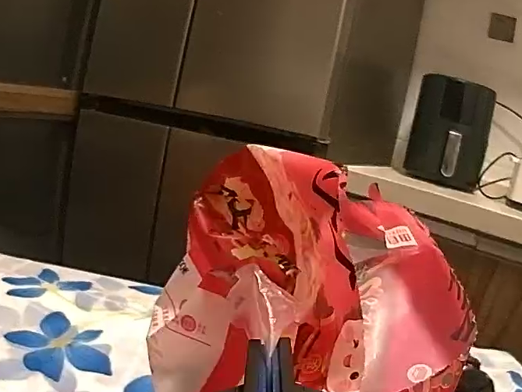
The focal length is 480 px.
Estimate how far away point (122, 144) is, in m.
1.13
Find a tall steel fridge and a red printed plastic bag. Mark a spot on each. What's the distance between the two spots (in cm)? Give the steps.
Tall steel fridge: at (260, 9), depth ≈ 91.3 cm
Red printed plastic bag: at (285, 256), depth ≈ 15.4 cm
Gap in the image plane ≈ 48.0 cm
Depth gap = 91.3 − 15.4 = 75.9 cm
Straight-line distance = √(gap in the image plane² + depth gap²) = √(48.0² + 75.9²) = 89.8 cm
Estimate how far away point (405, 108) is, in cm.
146.8
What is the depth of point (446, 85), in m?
1.18
